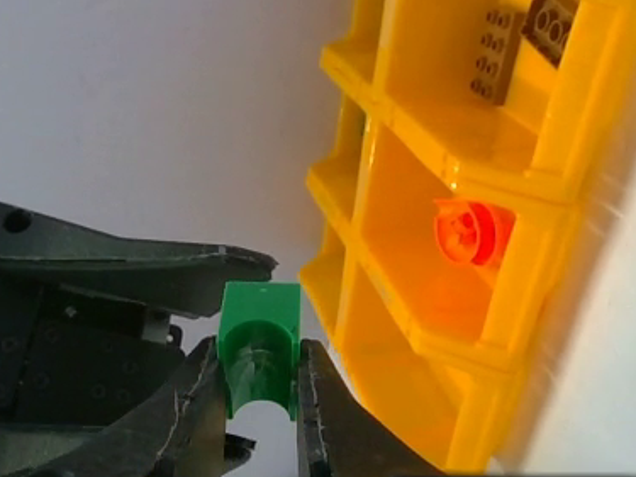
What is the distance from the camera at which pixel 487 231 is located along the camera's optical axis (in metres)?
0.47

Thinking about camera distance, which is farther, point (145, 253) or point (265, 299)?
point (145, 253)

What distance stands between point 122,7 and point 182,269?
1.636 ft

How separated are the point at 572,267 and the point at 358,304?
21.4 centimetres

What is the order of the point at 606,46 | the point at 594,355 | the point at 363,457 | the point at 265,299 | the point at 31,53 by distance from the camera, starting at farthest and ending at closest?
the point at 31,53 > the point at 594,355 > the point at 606,46 > the point at 265,299 > the point at 363,457

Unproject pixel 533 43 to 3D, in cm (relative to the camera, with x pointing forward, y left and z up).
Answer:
(42.7, -13.4, 12.1)

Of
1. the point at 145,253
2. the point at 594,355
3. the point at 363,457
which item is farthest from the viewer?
the point at 594,355

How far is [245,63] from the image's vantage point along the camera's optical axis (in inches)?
25.56

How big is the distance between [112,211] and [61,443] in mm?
554

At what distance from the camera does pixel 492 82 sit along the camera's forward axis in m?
0.47

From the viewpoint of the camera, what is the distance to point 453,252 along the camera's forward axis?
495 mm

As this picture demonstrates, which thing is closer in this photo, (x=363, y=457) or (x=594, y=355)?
(x=363, y=457)

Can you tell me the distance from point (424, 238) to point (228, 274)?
0.41 meters

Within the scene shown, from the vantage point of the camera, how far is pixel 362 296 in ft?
1.92

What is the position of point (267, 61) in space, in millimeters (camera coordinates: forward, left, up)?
(654, 50, 171)

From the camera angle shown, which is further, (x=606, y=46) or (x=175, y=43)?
(x=175, y=43)

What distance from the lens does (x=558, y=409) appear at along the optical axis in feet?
1.43

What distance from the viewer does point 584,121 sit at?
0.35 m

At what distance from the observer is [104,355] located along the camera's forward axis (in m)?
0.21

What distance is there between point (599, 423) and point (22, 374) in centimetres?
33.6

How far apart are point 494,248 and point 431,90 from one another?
125 millimetres

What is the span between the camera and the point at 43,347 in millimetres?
202

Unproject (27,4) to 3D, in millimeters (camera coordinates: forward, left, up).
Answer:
(569, 251, 202)
